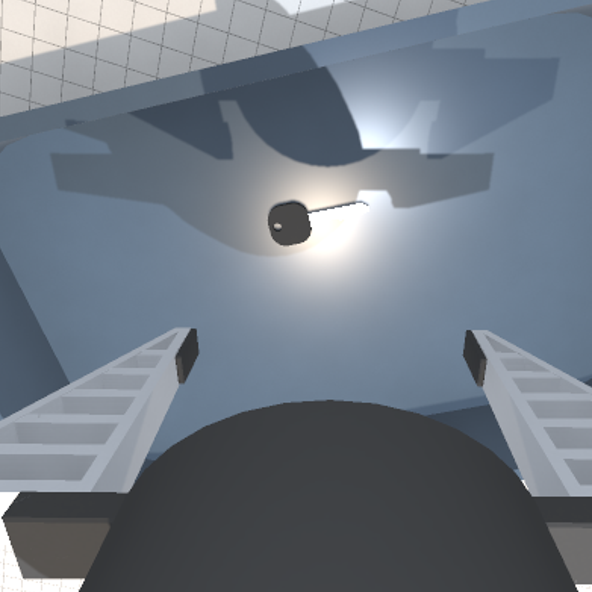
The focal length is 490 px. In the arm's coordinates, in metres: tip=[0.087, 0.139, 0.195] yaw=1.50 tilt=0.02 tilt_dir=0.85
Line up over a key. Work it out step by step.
Key: pixel (305, 220)
Spot straight below the gripper: (327, 228)
Gap right in the image ≈ -0.010 m
Gap up in the image ≈ 0.004 m
Image right, in the arm's axes = (cos(yaw), sin(yaw)) = (cos(1.50), sin(1.50)) = (0.071, 0.997)
Image up, in the arm's axes = (-sin(yaw), cos(yaw)) = (-0.997, 0.071)
Move = gap right × image right + gap up × image up = -0.010 × (0.071, 0.997) + 0.004 × (-0.997, 0.071) = (-0.005, -0.010) m
Target = tip + move = (0.087, 0.139) + (-0.005, -0.010) = (0.082, 0.129) m
Length of the move = √((-0.005)² + (-0.010)²) = 0.011 m
Lined up before the move (within 0.02 m)? 0.011 < 0.02, so yes
